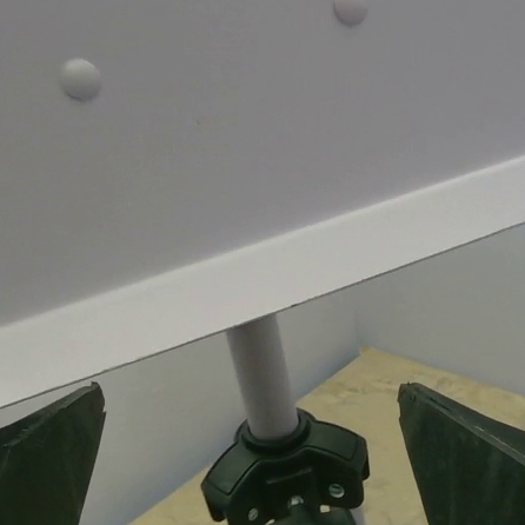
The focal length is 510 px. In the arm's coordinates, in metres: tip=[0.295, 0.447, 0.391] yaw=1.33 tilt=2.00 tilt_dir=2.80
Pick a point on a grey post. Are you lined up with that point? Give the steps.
Grey post: at (261, 372)
Spot straight below the gripper: (249, 398)
Gap right in the image ~ 0.003 m
Gap up in the image ~ 0.019 m
Image right, in the arm's axes = (cos(yaw), sin(yaw)) = (cos(1.33), sin(1.33)) = (0.238, 0.971)
Image up, in the arm's axes = (-sin(yaw), cos(yaw)) = (-0.971, 0.238)
Move = gap right * image right + gap up * image up = 0.003 * (0.238, 0.971) + 0.019 * (-0.971, 0.238) = (-0.018, 0.007) m
New position = tip + move = (0.295, 0.447) + (-0.018, 0.007) = (0.277, 0.454) m
Distance to move = sqrt((-0.018)**2 + 0.007**2) = 0.019 m
Lined up (within 0.02 m)? 0.019 < 0.02, so yes
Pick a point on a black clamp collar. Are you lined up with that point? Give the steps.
Black clamp collar: at (291, 478)
Spot straight below the gripper: (249, 398)
Gap right in the image ~ 0.005 m
Gap up in the image ~ 0.017 m (measured in the arm's xy plane; from this camera angle, the point appears below the landing spot)
Image right, in the arm's axes = (cos(yaw), sin(yaw)) = (cos(1.33), sin(1.33)) = (0.238, 0.971)
Image up, in the arm's axes = (-sin(yaw), cos(yaw)) = (-0.971, 0.238)
Move = gap right * image right + gap up * image up = 0.005 * (0.238, 0.971) + 0.017 * (-0.971, 0.238) = (-0.015, 0.009) m
New position = tip + move = (0.295, 0.447) + (-0.015, 0.009) = (0.280, 0.456) m
Distance to move = sqrt((-0.015)**2 + 0.009**2) = 0.017 m
Lined up (within 0.02 m)? 0.017 < 0.02, so yes
